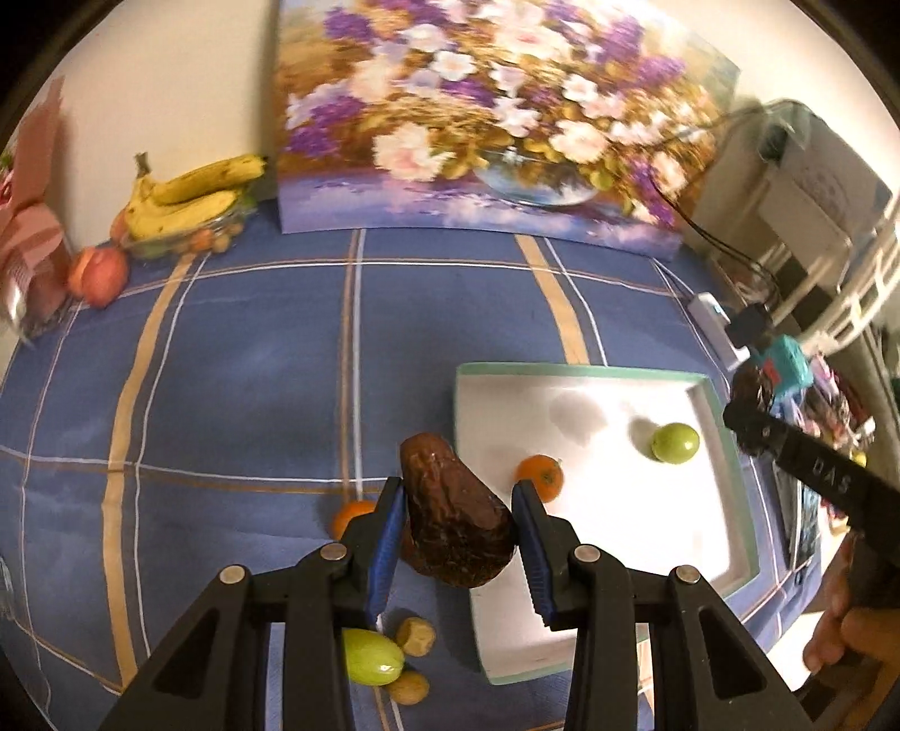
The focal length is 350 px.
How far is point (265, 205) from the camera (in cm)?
36.8
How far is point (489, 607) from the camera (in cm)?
20.0
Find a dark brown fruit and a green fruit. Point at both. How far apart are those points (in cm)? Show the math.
Dark brown fruit: pixel (460, 531), depth ≈ 9.4 cm
Green fruit: pixel (676, 442), depth ≈ 25.3 cm
Offset across the image ≈ 18.9 cm
Depth offset = 25.3 - 9.4 = 15.9 cm
Straight-line distance = √(offset across the image² + depth offset²) = √(18.9² + 15.9²) = 24.7 cm
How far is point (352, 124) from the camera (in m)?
0.263
